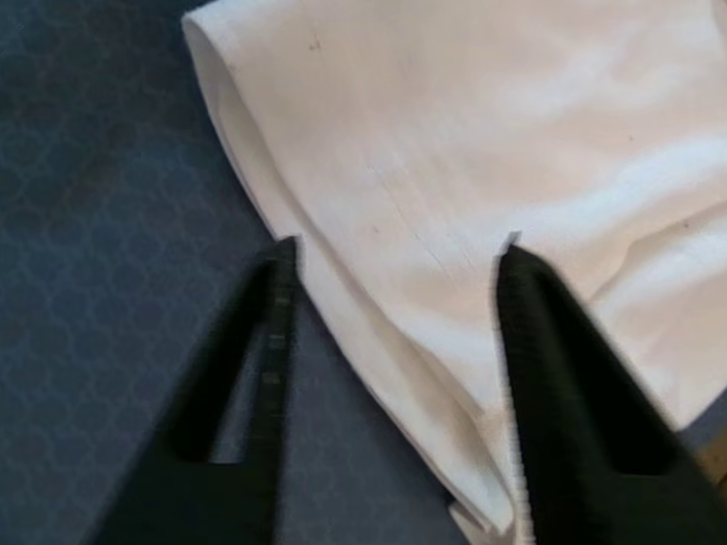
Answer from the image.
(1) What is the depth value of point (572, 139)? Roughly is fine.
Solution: about 0.18m
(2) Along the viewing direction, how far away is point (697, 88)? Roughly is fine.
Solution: about 0.20m
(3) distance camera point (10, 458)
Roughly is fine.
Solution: about 0.13m
